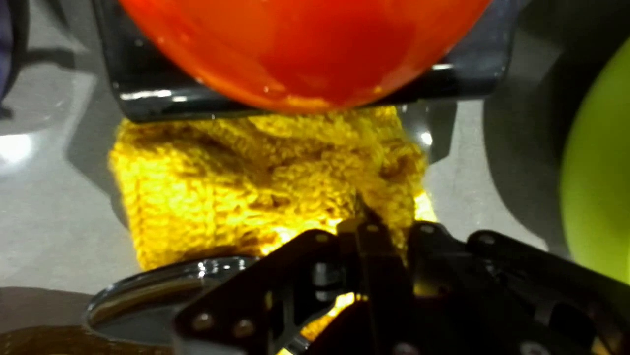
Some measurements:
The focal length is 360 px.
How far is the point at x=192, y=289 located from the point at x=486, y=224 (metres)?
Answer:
~0.164 m
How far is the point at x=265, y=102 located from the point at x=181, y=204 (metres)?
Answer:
~0.078 m
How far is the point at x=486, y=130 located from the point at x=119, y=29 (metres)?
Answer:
~0.169 m
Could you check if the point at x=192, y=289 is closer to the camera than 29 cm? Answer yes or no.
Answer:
yes
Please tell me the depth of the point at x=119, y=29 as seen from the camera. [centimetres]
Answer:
~8.8 cm
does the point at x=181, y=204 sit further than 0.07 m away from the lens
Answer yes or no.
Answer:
yes
